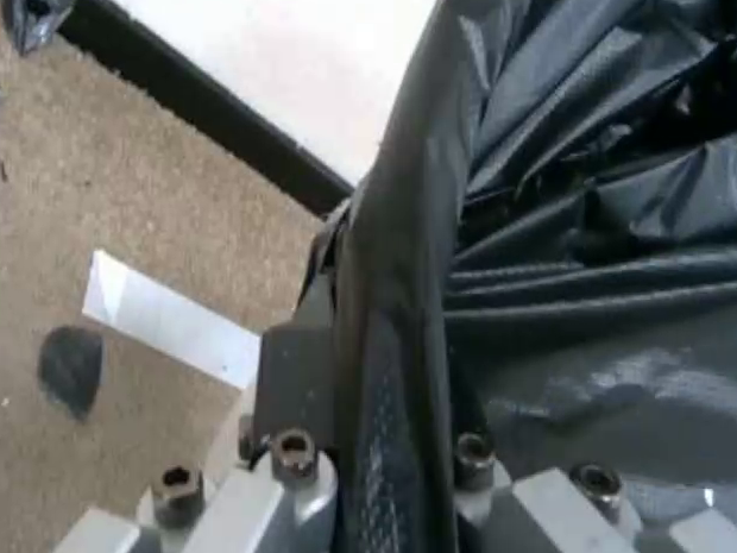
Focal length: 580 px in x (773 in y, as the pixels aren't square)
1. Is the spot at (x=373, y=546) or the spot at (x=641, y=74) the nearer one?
It looks like the spot at (x=373, y=546) is nearer.
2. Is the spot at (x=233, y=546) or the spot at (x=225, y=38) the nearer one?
It looks like the spot at (x=233, y=546) is nearer.
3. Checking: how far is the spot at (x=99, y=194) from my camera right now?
Roughly 52.6 cm from the viewpoint.
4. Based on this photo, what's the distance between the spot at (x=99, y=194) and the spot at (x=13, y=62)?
Close to 11.7 cm.
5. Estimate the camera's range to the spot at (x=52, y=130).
51.3 cm.
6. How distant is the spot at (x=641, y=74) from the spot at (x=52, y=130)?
I get 49.5 cm.
